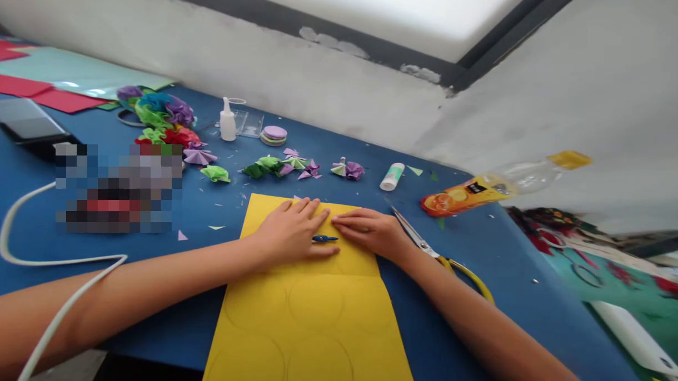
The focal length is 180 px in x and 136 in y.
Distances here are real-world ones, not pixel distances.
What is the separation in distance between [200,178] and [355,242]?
288 millimetres

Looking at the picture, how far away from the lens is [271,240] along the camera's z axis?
0.650 feet

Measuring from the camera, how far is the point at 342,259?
0.271 metres

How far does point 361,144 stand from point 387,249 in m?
0.387

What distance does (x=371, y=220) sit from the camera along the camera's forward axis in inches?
10.73

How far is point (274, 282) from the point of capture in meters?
0.205

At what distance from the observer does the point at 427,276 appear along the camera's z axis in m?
0.268

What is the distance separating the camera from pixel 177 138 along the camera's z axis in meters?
0.239

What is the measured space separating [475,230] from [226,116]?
1.991 feet

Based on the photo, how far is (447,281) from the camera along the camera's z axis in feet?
0.880

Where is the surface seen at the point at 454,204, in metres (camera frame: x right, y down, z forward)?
(0.200, 0.033, 0.398)

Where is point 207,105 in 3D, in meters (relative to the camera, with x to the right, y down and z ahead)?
(-0.325, -0.282, 0.366)

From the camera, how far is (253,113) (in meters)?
0.416

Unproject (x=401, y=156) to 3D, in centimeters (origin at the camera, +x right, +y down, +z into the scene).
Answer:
(16.6, -13.0, 57.8)

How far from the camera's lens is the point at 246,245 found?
0.581 ft

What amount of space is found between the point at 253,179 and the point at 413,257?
0.285m

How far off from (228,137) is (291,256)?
32.4cm

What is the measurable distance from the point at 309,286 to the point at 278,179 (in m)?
0.226
